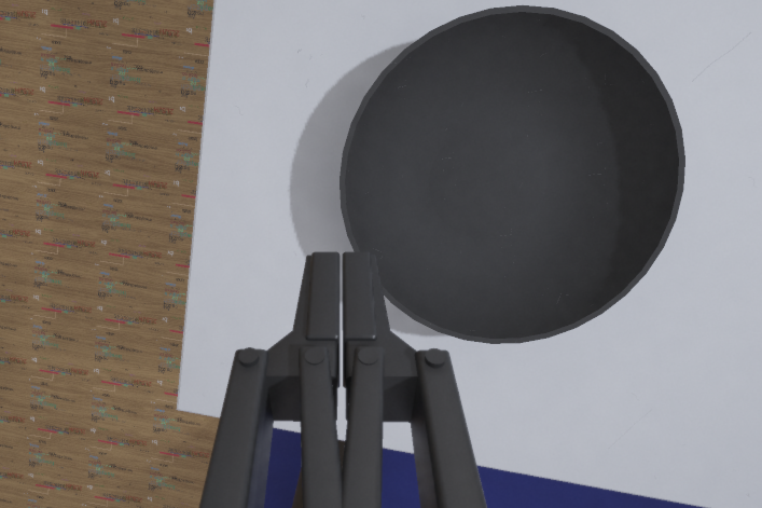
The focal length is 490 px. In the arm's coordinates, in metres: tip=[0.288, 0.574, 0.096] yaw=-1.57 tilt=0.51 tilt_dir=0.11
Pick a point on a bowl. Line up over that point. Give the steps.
Bowl: at (513, 174)
Where the gripper would land: (354, 228)
Gap right in the image ≈ 0.093 m
Gap up in the image ≈ 0.028 m
Image right, in the arm's axes = (cos(yaw), sin(yaw)) = (cos(-1.57), sin(-1.57)) = (0.001, -1.000)
Image up, in the arm's axes = (-sin(yaw), cos(yaw)) = (1.000, 0.001)
Move = gap right × image right + gap up × image up = 0.093 × (0.001, -1.000) + 0.028 × (1.000, 0.001) = (0.028, -0.093) m
New position = tip + move = (0.288, 0.574) + (0.028, -0.093) = (0.316, 0.481) m
Distance to move = √(0.028² + (-0.093)²) = 0.097 m
Lined up before moving (within 0.02 m)? 0.097 ≥ 0.02, so no
